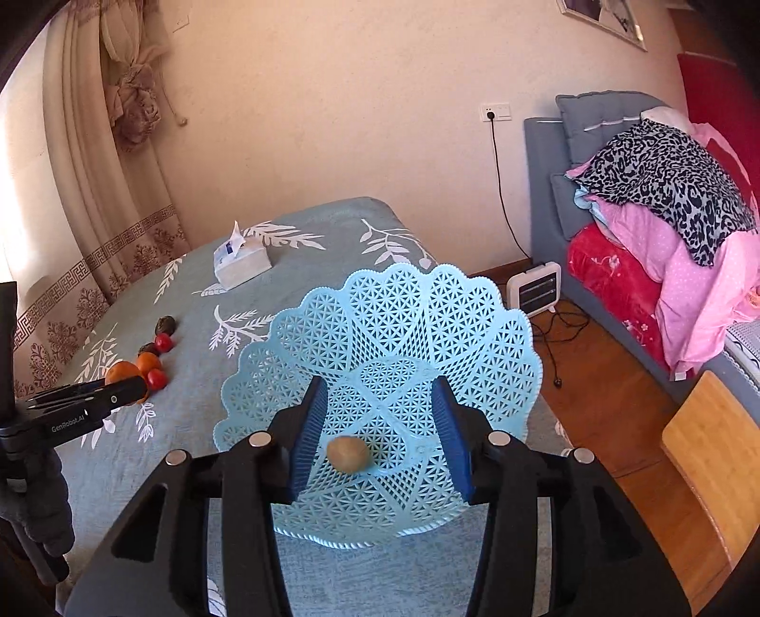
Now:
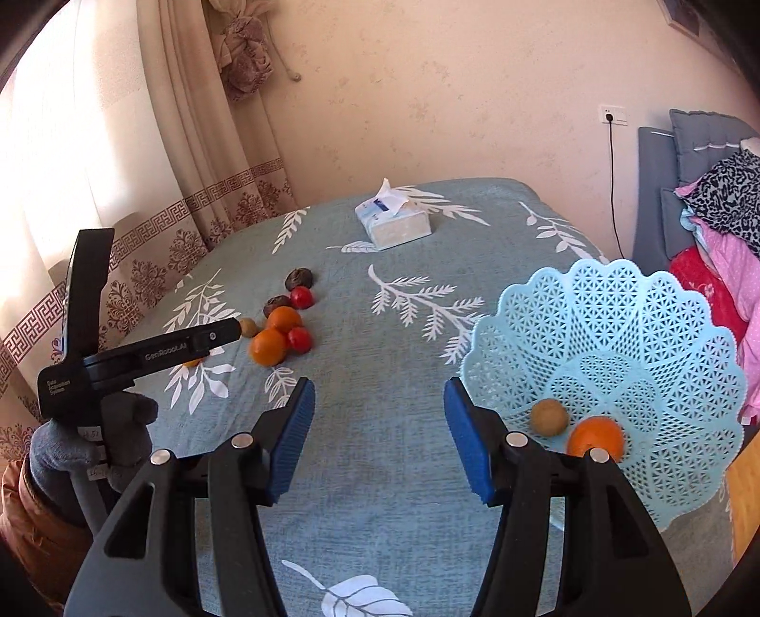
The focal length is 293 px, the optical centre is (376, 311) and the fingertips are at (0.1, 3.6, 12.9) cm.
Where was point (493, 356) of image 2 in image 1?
[265, 375]
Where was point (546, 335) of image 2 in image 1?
[325, 350]
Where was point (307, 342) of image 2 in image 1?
[162, 380]
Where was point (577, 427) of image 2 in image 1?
[341, 435]
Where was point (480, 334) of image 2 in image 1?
[248, 358]
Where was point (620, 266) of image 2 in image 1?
[396, 269]
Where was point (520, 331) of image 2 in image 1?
[297, 349]
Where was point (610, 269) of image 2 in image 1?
[387, 275]
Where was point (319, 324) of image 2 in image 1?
[174, 364]
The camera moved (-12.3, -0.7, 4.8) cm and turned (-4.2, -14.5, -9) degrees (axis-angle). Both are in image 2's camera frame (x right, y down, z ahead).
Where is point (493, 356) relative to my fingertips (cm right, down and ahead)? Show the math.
Same point in image 1: (265, 375)
Lens distortion: too large to triangulate
Estimated depth ≈ 19.4 cm
Right of the camera ≈ 8.3 cm
Down from the camera ≈ 3.2 cm
Offset = (right, down, depth) - fingertips = (8.3, 3.2, 19.4) - (0.1, 3.6, 12.9) = (8.2, -0.4, 6.5) cm
Would closing now pinch that exact spot? no
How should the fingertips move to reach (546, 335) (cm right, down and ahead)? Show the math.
Same point in image 1: (325, 350)
Lens distortion: too large to triangulate
Estimated depth ≈ 21.2 cm
Right of the camera ≈ 14.0 cm
Down from the camera ≈ 2.0 cm
Offset = (right, down, depth) - fingertips = (14.0, 2.0, 21.2) - (0.1, 3.6, 12.9) = (13.9, -1.6, 8.3) cm
Would closing now pinch that exact spot? no
